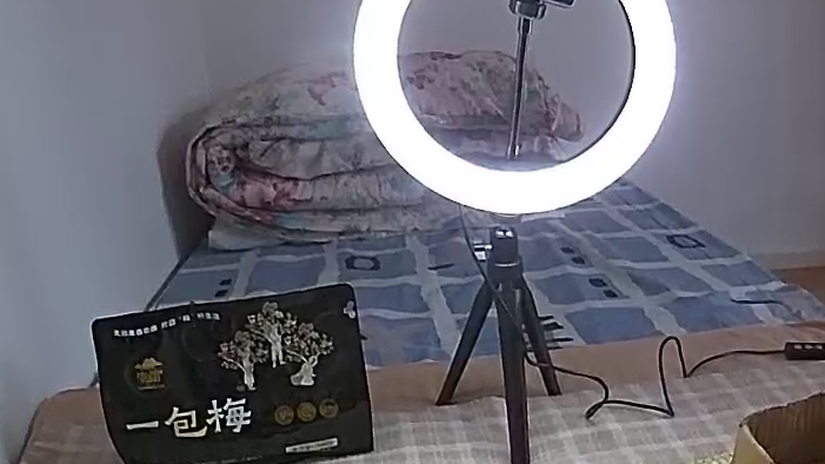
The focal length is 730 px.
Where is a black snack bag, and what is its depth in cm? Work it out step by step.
Position in the image: (265, 378)
Endpoints: (103, 402), (364, 366)
Size in pixels = √((364 − 103)² + (402 − 366)²) = 263 px
Actual size ≈ 23.6 cm
Distance from the camera = focal length × actual size / size in pixels = 730 × 23.6 / 263 = 65.5 cm
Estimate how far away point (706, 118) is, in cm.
177.5
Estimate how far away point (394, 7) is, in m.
0.514
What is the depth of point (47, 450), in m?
0.680
